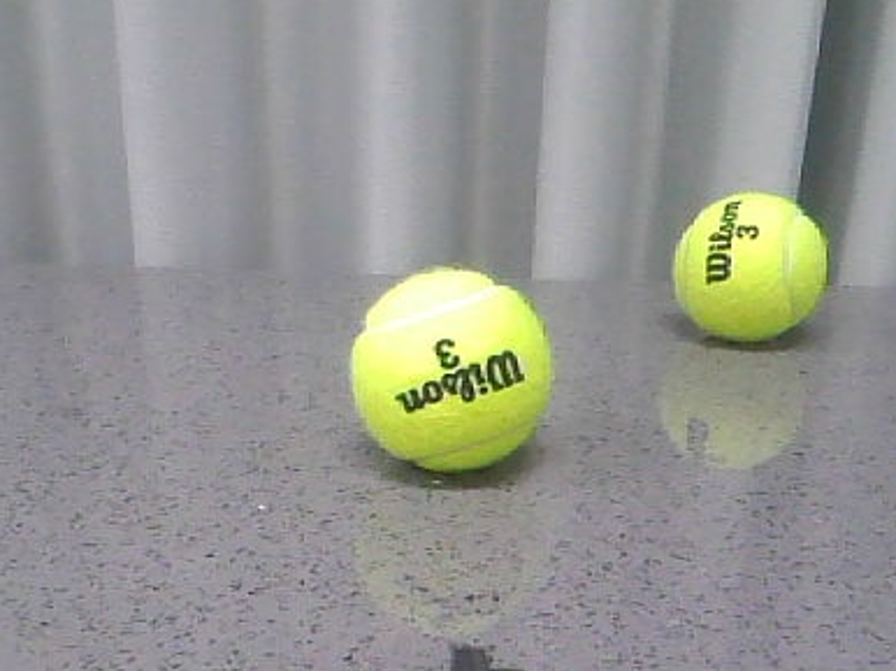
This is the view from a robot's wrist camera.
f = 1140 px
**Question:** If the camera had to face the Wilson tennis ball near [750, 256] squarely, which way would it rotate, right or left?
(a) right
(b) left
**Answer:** (a) right

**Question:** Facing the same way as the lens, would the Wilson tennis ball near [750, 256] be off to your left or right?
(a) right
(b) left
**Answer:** (a) right

